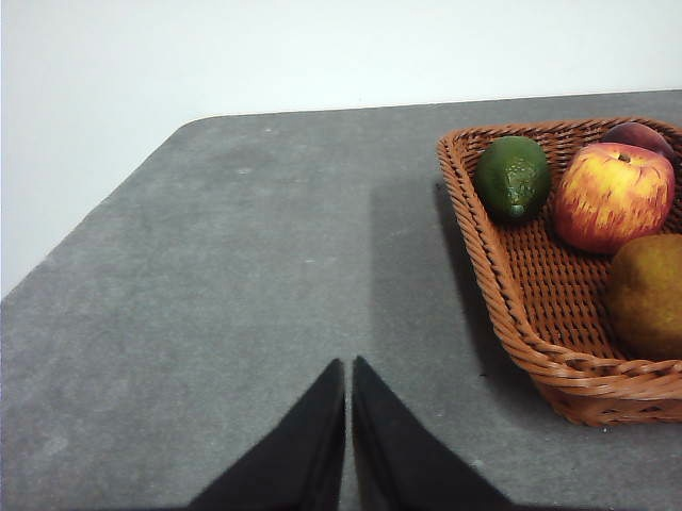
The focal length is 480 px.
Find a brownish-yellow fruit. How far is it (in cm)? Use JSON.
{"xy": [645, 282], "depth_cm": 23.9}
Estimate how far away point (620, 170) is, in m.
0.300
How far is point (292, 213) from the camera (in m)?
0.445
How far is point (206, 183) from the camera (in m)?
0.516
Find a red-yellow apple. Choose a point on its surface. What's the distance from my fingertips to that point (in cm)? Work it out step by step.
Where the fingertips would meet: pixel (352, 372), depth: about 12.3 cm
Red-yellow apple: pixel (614, 197), depth: about 29.9 cm
Forward = object depth - fingertip depth = 29.9 - 12.3 = 17.6 cm
Right of the fingertips: about 16.2 cm
Down from the fingertips: about -6.6 cm
Straight-line distance = sqrt(forward^2 + right^2 + down^2) = sqrt(17.6^2 + 16.2^2 + (-6.6)^2) = 24.8 cm
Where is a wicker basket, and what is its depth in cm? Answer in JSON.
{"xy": [540, 286], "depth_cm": 31.3}
